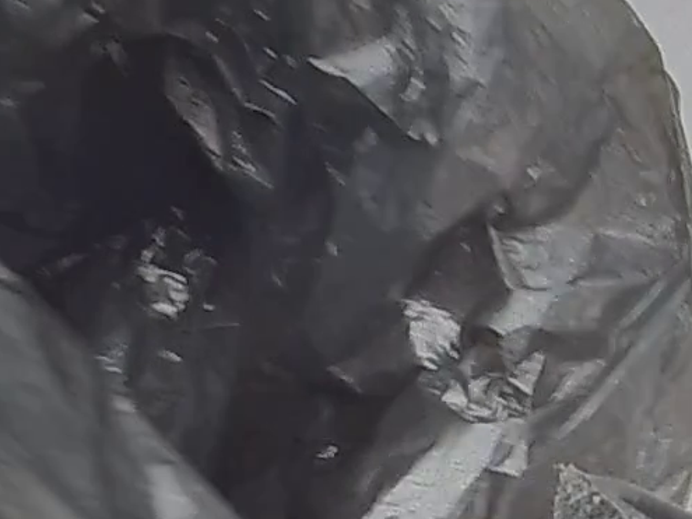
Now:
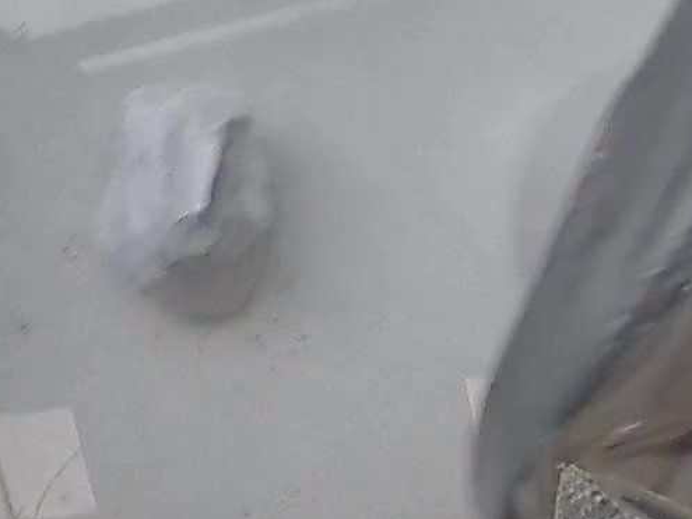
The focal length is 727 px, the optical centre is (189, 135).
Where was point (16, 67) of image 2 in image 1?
out of view
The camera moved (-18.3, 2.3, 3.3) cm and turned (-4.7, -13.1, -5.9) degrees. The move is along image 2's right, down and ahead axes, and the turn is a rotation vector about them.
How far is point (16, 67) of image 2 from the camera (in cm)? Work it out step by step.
In image 1: out of view, so can't triangulate
Estimated depth ≈ 38.8 cm
